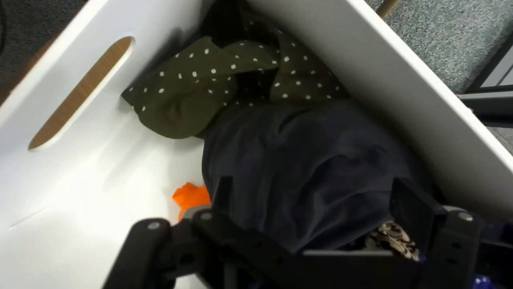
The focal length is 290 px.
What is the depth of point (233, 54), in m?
0.23
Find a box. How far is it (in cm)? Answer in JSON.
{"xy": [425, 92], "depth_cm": 17.0}
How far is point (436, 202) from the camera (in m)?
0.13
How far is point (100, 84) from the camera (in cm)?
20.8
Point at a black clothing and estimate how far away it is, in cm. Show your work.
Pixel: (304, 160)
Endpoints: (205, 183), (424, 170)
Size in the image = √((424 − 205)² + (183 − 170)²) = 219 px
Physical size ≈ 18.2 cm
Depth = focal length × physical size ÷ size in the image = 290 × 18.2 ÷ 219 = 24.1 cm
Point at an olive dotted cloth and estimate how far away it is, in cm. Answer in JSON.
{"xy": [225, 76], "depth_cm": 23.1}
